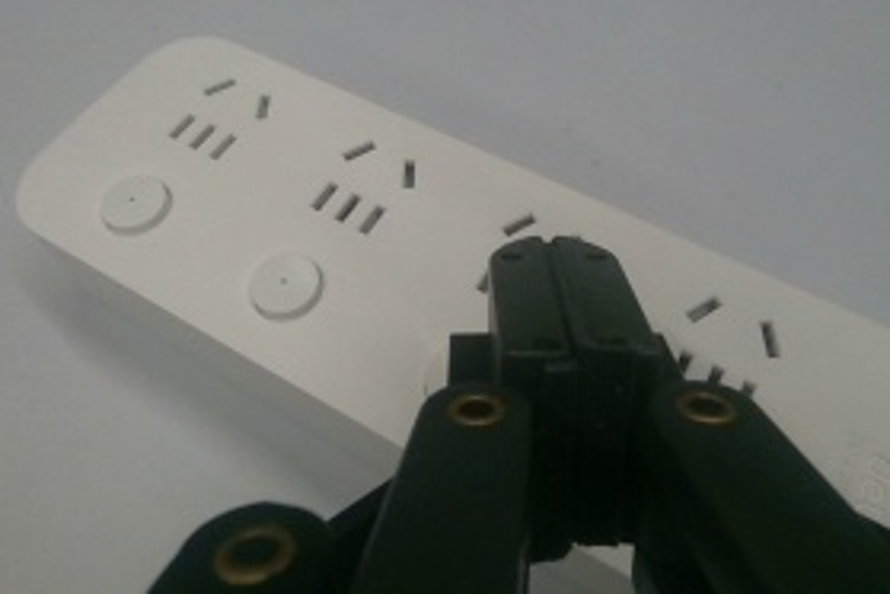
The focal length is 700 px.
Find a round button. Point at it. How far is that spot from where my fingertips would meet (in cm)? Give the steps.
Where the fingertips would meet: pixel (525, 292), depth ≈ 11.2 cm
Round button: pixel (285, 279), depth ≈ 14.2 cm
Forward = object depth - fingertip depth = 14.2 - 11.2 = 3.0 cm
Right of the fingertips ≈ -4.7 cm
Down from the fingertips ≈ -0.1 cm
Straight-line distance = √(forward² + right² + down²) = √(3.0² + (-4.7)² + (-0.1)²) = 5.6 cm
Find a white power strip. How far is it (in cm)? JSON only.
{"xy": [266, 209], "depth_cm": 15.2}
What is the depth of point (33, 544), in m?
0.147
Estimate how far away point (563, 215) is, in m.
0.151
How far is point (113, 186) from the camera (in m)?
0.154
